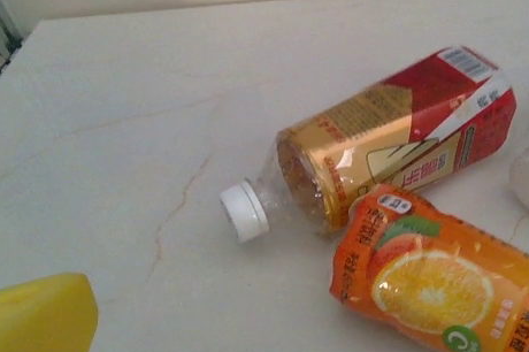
<question>If the red-and-gold bottle at (403, 134) slid straight toward the gripper, which way would it move across this image, left or right?</question>
<answer>left</answer>
<question>To retreat from the orange-labelled bottle at (459, 295), should a gripper at the image's centre head left or right in the picture?</question>
<answer>left</answer>
<question>In the camera's view, shifting the gripper which way, left or right, would widen the sideways gap to the orange-labelled bottle at (459, 295)?</question>
<answer>left</answer>
